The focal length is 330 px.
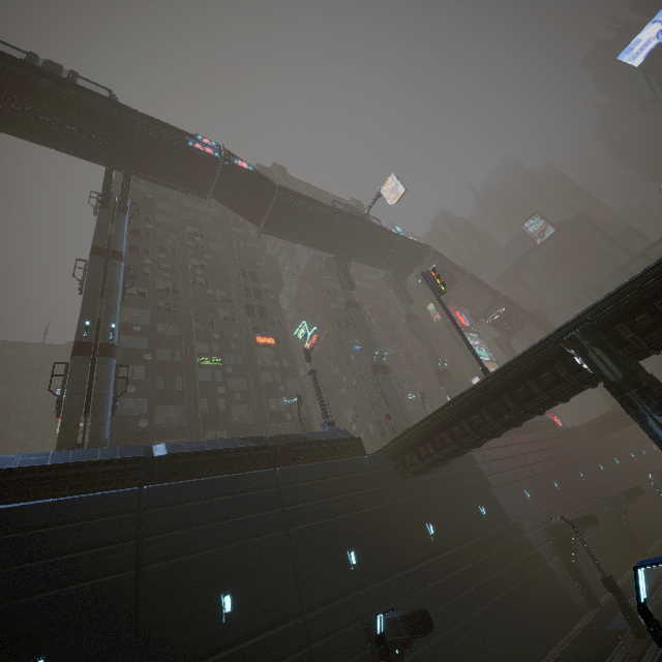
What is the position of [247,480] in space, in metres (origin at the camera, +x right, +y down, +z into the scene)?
(-3.95, 7.09, 15.70)

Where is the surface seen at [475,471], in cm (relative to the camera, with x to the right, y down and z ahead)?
(1082, 1051, 2483)

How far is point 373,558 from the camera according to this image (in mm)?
16750

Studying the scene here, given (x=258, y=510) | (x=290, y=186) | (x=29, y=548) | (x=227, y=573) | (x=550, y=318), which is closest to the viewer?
(x=29, y=548)

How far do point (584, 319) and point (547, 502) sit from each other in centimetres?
2161

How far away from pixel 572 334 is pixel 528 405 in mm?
3702

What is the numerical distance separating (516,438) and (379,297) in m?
34.8

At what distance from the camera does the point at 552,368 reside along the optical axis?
1477cm

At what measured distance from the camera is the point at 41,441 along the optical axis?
5816 cm

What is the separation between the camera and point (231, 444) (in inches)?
674

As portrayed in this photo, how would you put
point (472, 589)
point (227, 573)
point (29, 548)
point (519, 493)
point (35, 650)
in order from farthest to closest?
1. point (519, 493)
2. point (472, 589)
3. point (227, 573)
4. point (29, 548)
5. point (35, 650)

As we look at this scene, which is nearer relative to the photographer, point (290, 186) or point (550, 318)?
point (290, 186)

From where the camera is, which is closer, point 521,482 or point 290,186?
point 521,482

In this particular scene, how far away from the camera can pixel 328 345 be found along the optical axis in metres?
45.0

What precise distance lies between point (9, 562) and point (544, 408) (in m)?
21.3

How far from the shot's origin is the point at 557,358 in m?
14.2

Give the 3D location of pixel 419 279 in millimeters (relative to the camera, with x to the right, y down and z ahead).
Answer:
(13476, -7802, 50438)

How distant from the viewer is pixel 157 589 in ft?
38.4

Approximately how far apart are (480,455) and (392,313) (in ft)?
111

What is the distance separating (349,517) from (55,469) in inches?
516

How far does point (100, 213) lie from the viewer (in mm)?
27438

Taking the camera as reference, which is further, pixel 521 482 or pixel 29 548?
pixel 521 482

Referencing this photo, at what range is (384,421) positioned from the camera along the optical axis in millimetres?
37531
